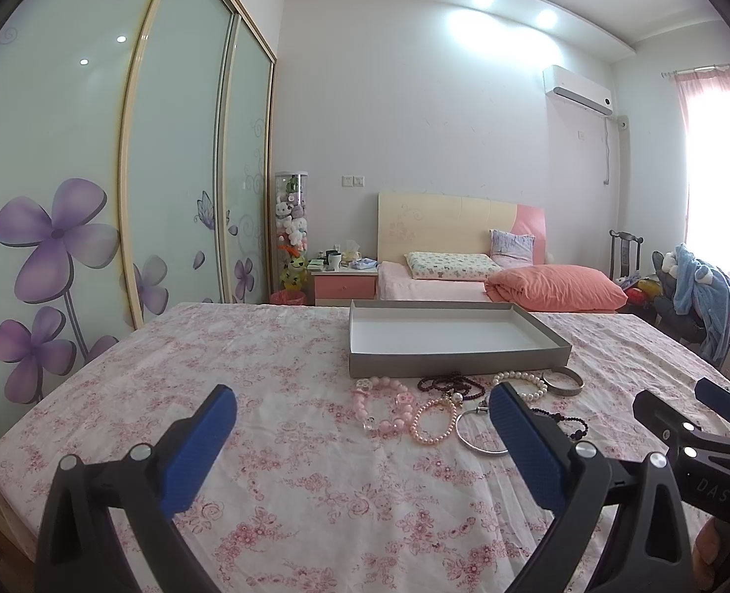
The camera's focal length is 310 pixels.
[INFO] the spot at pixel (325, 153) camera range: 7.2 ft.
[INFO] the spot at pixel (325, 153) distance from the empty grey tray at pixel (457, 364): 7.4 ft.
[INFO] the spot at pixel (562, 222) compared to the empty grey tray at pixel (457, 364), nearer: The empty grey tray at pixel (457, 364).
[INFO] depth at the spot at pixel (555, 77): 5.9 ft.
